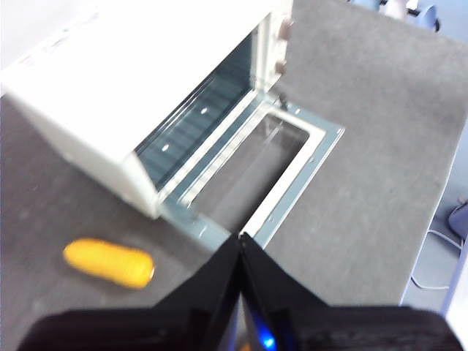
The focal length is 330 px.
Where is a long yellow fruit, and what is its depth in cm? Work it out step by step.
Position in the image: (127, 266)
Edge pixels: (67, 246), (152, 274)
Apparent size = sqrt((152 - 67)^2 + (274 - 246)^2) = 89 px
Actual size ≈ 13.3 cm
Distance = focal length * actual size / apparent size = 330 * 13.3 / 89 = 49.3 cm
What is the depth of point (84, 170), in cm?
57.2
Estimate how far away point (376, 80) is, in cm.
65.8
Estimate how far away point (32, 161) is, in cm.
58.2
